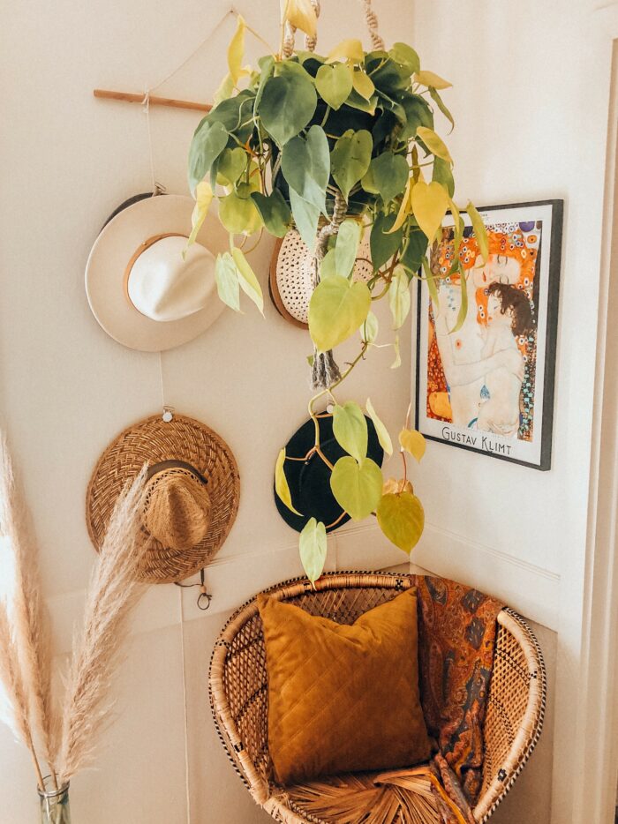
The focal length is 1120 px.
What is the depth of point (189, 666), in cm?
291.7
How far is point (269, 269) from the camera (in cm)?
289.4
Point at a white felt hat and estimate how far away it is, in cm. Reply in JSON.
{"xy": [154, 274], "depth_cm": 253.7}
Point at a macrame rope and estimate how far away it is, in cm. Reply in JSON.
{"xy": [325, 359], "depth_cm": 223.7}
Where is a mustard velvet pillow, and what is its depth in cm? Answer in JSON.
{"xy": [342, 690], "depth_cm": 274.5}
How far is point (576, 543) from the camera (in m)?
2.691
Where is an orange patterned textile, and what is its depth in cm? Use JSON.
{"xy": [455, 672], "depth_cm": 287.6}
